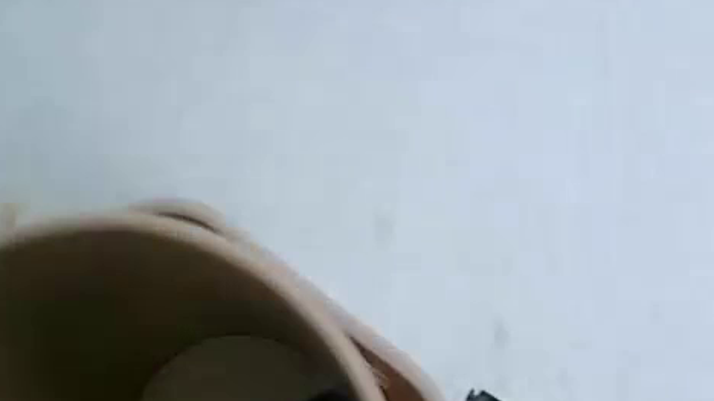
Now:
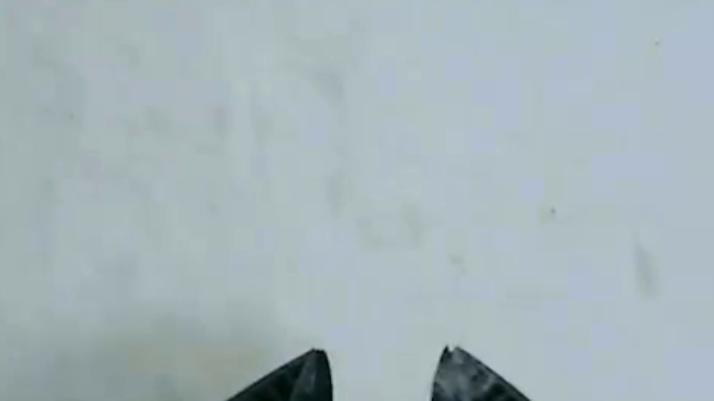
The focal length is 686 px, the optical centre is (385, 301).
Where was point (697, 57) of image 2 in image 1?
out of view
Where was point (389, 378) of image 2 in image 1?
out of view
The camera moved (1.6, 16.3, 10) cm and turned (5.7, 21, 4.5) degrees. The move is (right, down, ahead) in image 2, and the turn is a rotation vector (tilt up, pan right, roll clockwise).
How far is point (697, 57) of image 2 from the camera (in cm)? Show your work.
Same point in image 1: out of view, so can't triangulate
Estimated depth ≈ 22.5 cm
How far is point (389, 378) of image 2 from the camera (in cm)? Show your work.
Same point in image 1: out of view, so can't triangulate
Estimated depth ≈ 18.2 cm
